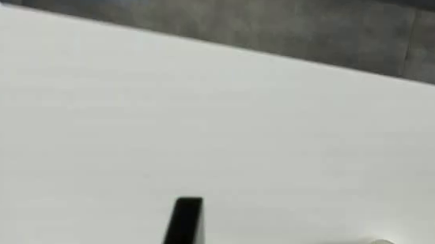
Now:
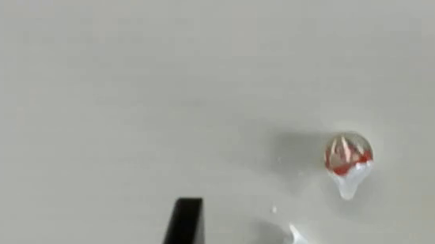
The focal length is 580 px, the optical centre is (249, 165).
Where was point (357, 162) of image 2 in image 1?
out of view
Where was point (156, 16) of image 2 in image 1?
[203, 166]
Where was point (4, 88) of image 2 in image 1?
[89, 243]
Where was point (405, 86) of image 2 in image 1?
[421, 190]
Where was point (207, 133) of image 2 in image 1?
out of view
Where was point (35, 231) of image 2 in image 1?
out of view
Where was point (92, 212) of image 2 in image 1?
out of view
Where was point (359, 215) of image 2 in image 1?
out of view
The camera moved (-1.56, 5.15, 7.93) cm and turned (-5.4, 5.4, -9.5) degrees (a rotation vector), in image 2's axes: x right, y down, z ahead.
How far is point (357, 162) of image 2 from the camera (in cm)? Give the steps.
Match in image 1: out of view, so can't triangulate
Depth by eye ≈ 39.0 cm
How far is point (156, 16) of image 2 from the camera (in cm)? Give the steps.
Match in image 1: (203, 166)
Lens distortion: small
Without the rotation = (203, 166) rotated by (5.4, -5.4, 9.5) degrees = (152, 99)
Disparity in y = 99 − 16 = 83 px
Pixels from centre = 99 − 165 = -66 px
Depth = (focal length × move down − pixels from centre × move ahead) ÷ disparity = (580 × 5.15 − (-66) × 7.93) ÷ 83 = (2987 − (-523.38)) ÷ 83 = 3510.38 ÷ 83 = 42.3 cm
